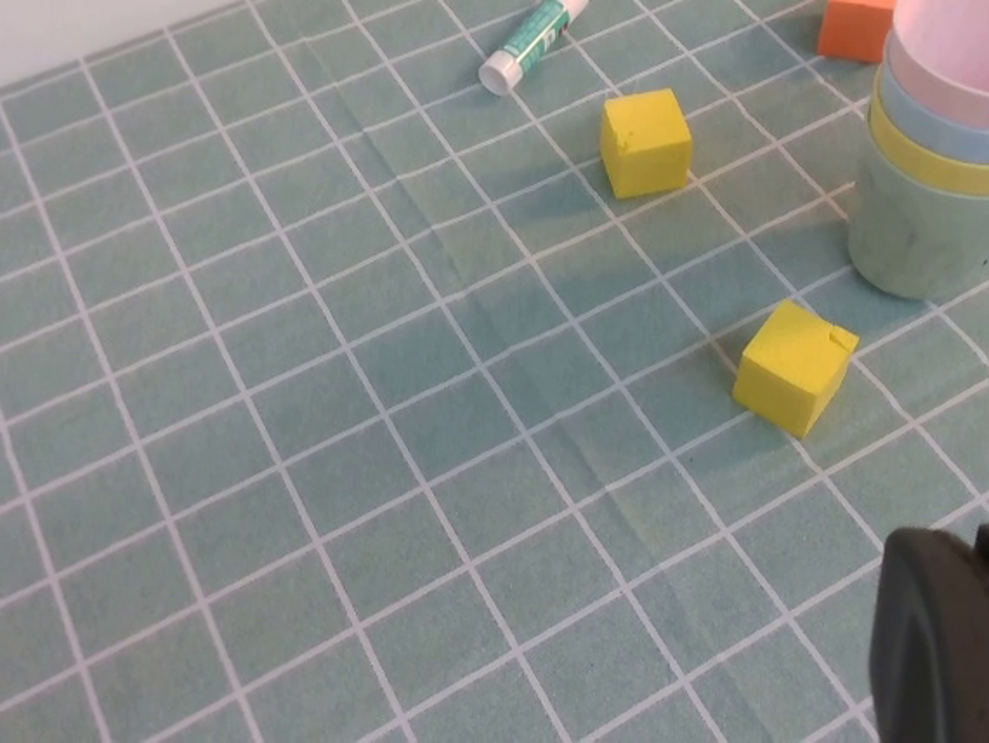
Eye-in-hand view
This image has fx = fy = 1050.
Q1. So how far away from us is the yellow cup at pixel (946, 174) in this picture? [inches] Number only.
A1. 16.2

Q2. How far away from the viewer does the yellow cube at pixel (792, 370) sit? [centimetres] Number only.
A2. 42.5

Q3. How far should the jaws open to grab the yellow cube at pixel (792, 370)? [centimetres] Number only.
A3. 3.9

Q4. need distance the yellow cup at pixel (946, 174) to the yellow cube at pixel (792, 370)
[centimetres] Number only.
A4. 9.6

